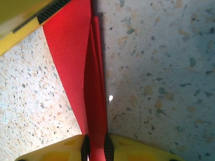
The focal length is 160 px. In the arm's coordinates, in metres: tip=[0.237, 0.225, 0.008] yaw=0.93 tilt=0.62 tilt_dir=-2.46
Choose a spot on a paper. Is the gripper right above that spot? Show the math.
Paper: at (95, 88)
Where the gripper would land: (98, 141)
Gap right in the image ≈ -0.001 m
Gap up in the image ≈ 0.032 m
Image right, in the arm's axes = (cos(yaw), sin(yaw)) = (cos(0.93), sin(0.93)) = (0.598, 0.802)
Image up, in the arm's axes = (-sin(yaw), cos(yaw)) = (-0.802, 0.598)
Move = gap right × image right + gap up × image up = -0.001 × (0.598, 0.802) + 0.032 × (-0.802, 0.598) = (-0.026, 0.018) m
Target = tip + move = (0.237, 0.225) + (-0.026, 0.018) = (0.211, 0.243) m
Length of the move = √((-0.026)² + 0.018²) = 0.032 m
Lined up (within 0.02 m)? 0.032 ≥ 0.02, so no
